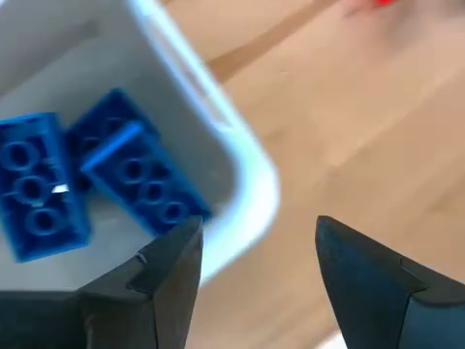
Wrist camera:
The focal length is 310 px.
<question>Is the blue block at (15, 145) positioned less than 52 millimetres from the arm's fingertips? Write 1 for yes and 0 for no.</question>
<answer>0</answer>
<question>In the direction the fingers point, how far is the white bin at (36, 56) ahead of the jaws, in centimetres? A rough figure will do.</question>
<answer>9 centimetres from the fingertips.</answer>
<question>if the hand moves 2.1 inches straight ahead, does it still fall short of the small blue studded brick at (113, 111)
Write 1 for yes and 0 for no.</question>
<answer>1</answer>
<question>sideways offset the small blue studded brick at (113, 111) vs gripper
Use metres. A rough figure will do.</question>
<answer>Approximately 0.08 metres to the left.</answer>
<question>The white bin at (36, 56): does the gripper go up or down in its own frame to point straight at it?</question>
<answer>The gripper should go up.</answer>
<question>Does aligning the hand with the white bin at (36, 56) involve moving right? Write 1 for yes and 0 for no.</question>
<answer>0</answer>
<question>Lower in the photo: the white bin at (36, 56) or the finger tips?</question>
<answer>The finger tips are lower in the photo.</answer>
